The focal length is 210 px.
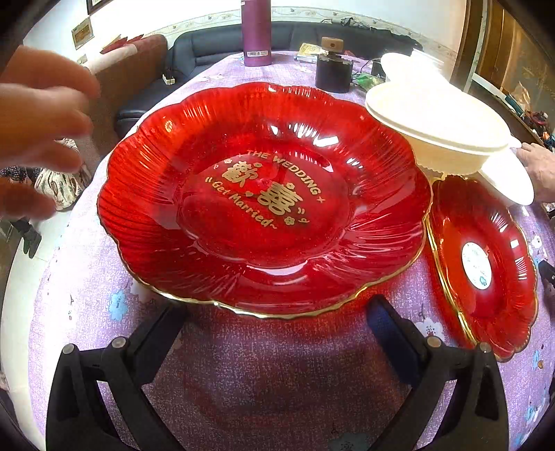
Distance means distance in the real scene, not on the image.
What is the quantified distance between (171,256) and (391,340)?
115 millimetres

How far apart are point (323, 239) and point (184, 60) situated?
1.561 m

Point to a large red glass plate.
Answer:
(263,204)

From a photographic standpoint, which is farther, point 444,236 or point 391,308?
point 444,236

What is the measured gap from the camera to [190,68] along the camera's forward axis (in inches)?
39.44

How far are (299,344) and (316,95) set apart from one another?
18.6 centimetres

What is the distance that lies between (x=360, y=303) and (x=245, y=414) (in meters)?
0.086

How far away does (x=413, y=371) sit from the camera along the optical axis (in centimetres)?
5.5

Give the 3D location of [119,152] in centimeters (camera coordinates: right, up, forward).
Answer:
(-10.6, 5.5, 10.7)

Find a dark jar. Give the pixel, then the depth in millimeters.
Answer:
(332,69), 237 millimeters

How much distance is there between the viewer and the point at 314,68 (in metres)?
0.346

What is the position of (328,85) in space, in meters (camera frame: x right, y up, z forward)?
(0.078, 0.224, 0.260)

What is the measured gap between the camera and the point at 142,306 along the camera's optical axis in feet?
0.336

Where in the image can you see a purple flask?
[256, 31]

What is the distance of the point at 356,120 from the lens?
143 mm

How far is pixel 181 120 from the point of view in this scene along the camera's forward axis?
0.473 ft

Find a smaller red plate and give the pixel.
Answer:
(482, 263)

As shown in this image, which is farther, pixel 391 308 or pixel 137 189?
pixel 137 189

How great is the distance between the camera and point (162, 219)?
120 millimetres

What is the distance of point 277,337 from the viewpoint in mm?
99

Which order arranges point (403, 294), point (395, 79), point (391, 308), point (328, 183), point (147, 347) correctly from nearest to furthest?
point (147, 347), point (391, 308), point (403, 294), point (328, 183), point (395, 79)
